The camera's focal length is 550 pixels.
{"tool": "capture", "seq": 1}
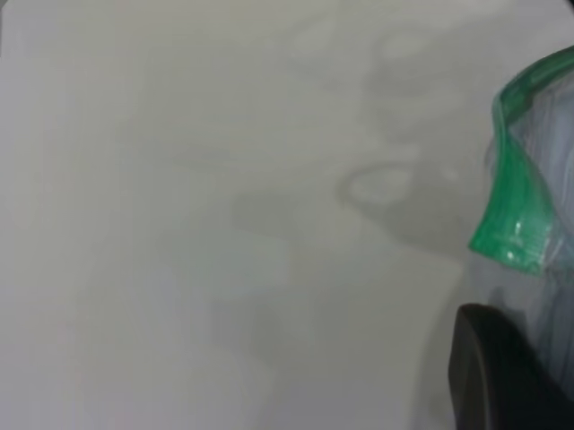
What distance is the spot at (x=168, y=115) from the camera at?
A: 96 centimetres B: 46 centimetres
B: 46 centimetres
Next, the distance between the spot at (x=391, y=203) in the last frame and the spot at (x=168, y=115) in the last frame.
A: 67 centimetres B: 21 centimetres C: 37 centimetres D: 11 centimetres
B: 21 centimetres
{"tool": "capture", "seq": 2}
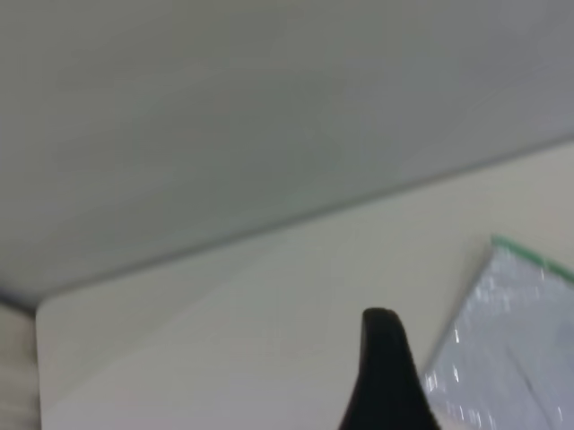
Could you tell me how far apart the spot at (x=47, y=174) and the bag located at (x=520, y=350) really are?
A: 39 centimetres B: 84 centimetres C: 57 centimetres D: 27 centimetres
C: 57 centimetres
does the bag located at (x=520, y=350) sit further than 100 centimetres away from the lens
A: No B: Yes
A: No
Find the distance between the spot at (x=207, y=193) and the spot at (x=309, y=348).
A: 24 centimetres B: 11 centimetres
A: 24 centimetres
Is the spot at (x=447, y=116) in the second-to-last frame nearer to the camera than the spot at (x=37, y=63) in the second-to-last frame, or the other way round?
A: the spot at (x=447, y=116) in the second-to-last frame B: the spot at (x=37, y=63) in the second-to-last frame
A: the spot at (x=447, y=116) in the second-to-last frame
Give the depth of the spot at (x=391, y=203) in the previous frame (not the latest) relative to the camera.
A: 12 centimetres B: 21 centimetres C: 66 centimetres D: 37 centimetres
D: 37 centimetres
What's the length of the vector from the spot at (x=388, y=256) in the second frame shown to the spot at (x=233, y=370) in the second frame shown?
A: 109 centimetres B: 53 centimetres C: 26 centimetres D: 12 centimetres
C: 26 centimetres
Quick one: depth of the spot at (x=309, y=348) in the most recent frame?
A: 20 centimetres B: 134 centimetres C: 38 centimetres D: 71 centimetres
D: 71 centimetres
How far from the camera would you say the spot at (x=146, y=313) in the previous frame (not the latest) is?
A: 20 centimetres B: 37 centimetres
B: 37 centimetres
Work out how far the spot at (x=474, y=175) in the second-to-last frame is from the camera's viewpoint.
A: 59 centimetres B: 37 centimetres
B: 37 centimetres
